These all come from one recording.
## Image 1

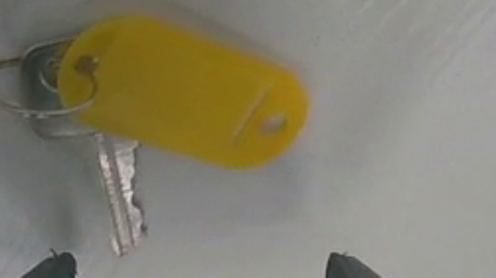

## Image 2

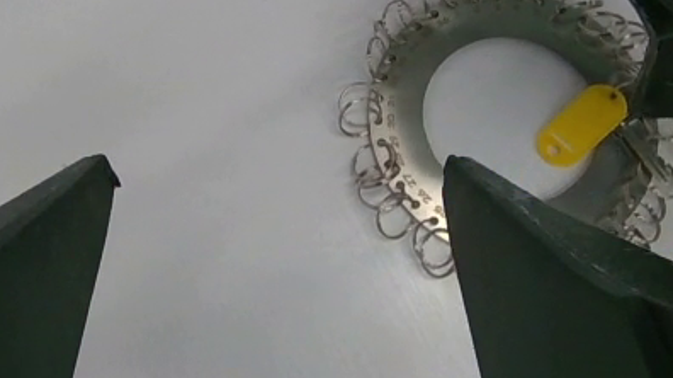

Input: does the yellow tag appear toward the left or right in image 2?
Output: right
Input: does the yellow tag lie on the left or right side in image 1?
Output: left
